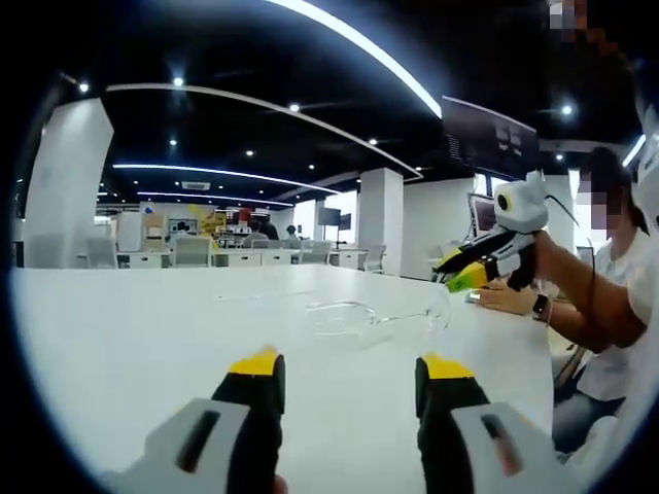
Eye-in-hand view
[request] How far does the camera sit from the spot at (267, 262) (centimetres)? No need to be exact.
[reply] 233
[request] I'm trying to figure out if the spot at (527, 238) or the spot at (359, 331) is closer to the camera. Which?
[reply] spot at (527, 238)
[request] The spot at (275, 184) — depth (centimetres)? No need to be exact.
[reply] 519
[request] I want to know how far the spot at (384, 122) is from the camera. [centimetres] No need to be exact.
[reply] 283
